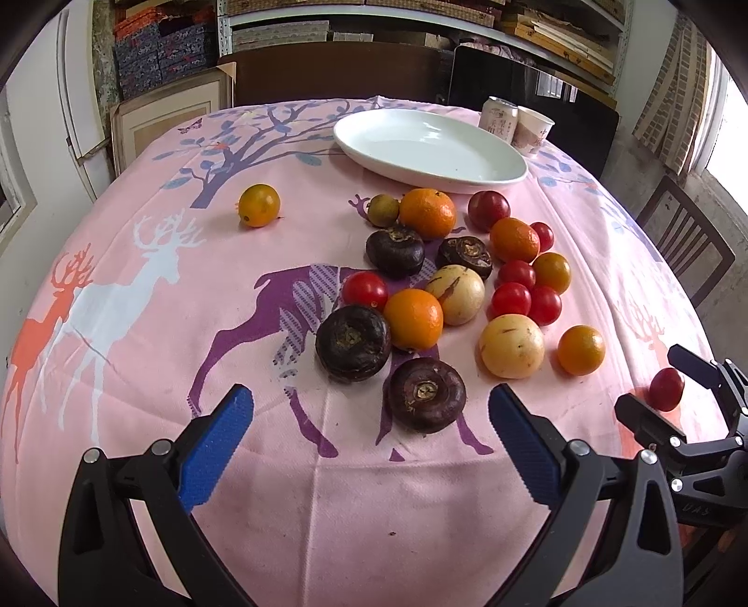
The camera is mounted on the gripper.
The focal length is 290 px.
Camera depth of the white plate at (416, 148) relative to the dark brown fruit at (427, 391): farther.
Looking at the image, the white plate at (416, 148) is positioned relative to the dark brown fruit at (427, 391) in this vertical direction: up.
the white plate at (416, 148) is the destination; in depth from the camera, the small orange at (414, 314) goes farther
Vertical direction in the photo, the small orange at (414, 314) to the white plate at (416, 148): up.
